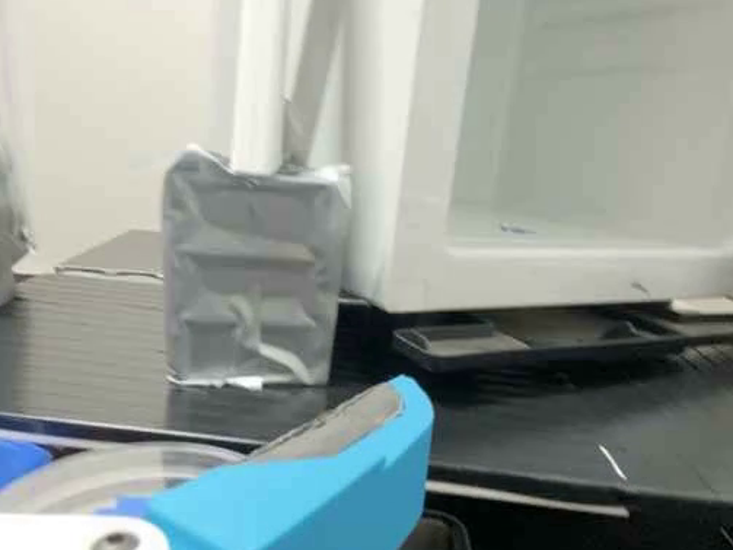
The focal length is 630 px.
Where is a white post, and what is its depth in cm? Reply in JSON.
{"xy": [254, 139], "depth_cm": 30.5}
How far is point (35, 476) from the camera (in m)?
0.202
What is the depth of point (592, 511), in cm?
26.8
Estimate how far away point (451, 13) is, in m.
0.309
